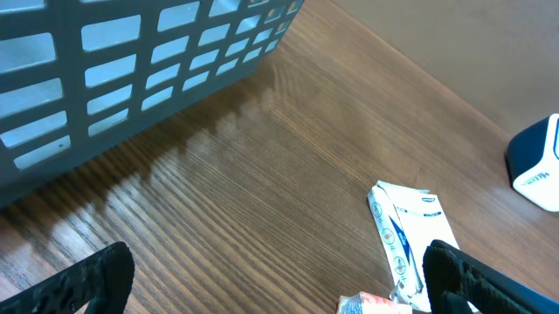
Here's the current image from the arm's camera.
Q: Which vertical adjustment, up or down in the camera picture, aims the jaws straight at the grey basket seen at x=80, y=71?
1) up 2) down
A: 1
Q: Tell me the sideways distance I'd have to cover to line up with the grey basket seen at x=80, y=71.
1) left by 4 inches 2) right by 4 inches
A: 1
